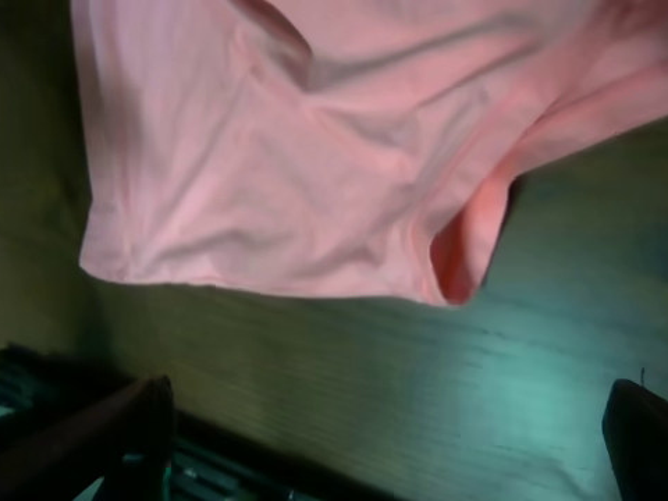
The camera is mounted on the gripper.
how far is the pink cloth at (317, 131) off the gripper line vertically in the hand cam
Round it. Approximately 2 cm up.
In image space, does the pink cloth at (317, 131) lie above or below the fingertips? In the photo, the pink cloth at (317, 131) is above the fingertips.
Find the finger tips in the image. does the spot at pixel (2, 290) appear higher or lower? The spot at pixel (2, 290) is higher in the image.
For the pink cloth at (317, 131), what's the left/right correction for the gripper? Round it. Just about 5 cm left.
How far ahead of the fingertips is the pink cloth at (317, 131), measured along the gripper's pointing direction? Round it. Close to 21 cm.
